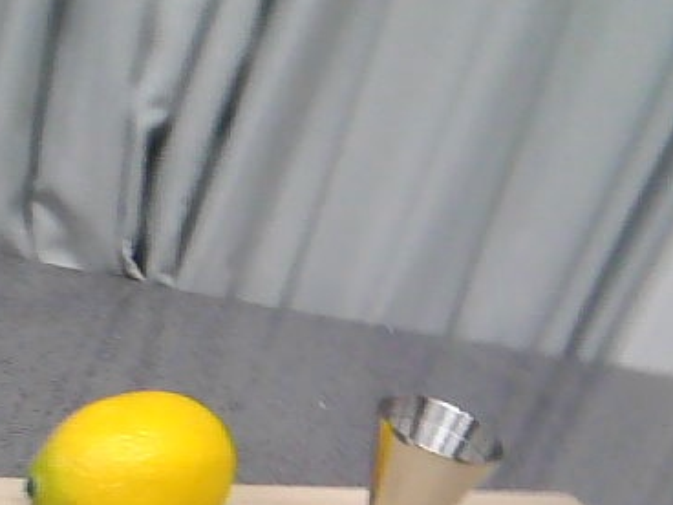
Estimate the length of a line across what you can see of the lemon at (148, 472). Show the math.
Real span ≈ 8.1 cm
Edges: (30, 472), (233, 472)
Span in the image = 233 - 30 = 203 px
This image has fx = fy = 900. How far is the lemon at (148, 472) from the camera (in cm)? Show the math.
Depth = focal length * real span / span in the image = 900 * 8.1 / 203 = 35.9 cm
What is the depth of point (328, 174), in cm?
78.6
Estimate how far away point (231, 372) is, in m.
0.64
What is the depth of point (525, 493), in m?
0.57
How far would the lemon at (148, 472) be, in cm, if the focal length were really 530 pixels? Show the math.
Depth = focal length * real span / span in the image = 530 * 8.1 / 203 = 21.1 cm
